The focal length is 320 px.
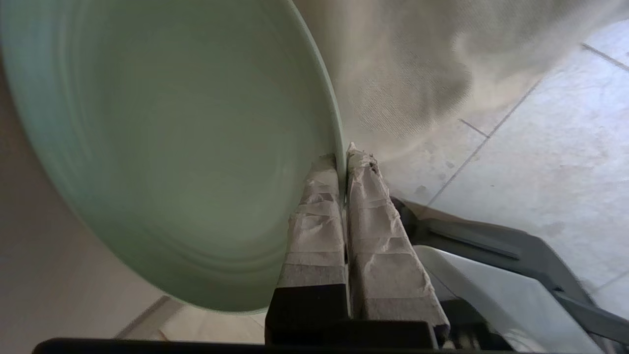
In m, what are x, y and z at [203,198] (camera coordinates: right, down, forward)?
(-0.075, 0.013, 0.209)

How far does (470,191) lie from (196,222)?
545 millimetres

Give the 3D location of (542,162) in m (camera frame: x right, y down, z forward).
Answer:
(0.388, -0.030, 0.535)

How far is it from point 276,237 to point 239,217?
0.099 feet

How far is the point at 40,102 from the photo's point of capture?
175mm

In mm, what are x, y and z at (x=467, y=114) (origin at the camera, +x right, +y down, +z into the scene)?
(266, -115, 554)

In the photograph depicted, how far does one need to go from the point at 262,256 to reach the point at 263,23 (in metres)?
0.132

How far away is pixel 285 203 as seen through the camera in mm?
188

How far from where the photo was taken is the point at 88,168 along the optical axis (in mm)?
198

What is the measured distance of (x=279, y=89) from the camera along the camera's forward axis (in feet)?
0.515

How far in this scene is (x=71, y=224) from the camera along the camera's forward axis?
22.8 cm

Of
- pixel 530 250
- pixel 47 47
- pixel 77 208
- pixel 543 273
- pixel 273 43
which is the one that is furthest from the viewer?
pixel 530 250

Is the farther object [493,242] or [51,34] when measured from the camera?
[493,242]

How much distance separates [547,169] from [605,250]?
0.591 feet

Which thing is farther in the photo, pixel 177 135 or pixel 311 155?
pixel 177 135

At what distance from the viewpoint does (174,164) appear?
0.675ft

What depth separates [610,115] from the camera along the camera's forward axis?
0.473 m

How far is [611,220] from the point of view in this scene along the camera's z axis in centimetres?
52.6

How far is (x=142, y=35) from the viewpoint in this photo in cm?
17.3

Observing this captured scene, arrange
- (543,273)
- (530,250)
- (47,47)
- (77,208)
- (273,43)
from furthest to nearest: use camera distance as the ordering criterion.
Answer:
(530,250)
(543,273)
(77,208)
(47,47)
(273,43)

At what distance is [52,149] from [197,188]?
0.276ft

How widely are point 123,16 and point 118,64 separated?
28mm

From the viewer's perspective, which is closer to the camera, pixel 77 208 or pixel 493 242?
pixel 77 208
